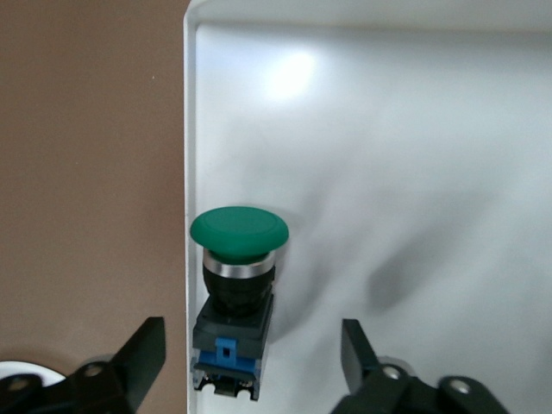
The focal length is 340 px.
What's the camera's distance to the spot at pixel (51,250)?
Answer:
about 26.8 centimeters
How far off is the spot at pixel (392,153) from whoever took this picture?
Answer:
about 19.1 centimeters
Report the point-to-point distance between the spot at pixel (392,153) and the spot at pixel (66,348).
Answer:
about 31.3 centimeters
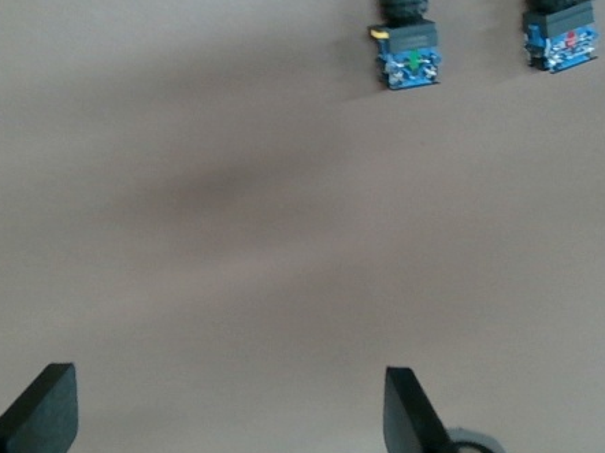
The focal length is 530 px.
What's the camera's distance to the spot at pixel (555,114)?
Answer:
about 39.8 centimeters
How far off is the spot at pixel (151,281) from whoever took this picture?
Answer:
about 40.2 centimeters
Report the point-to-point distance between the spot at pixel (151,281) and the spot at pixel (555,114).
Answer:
about 32.8 centimeters
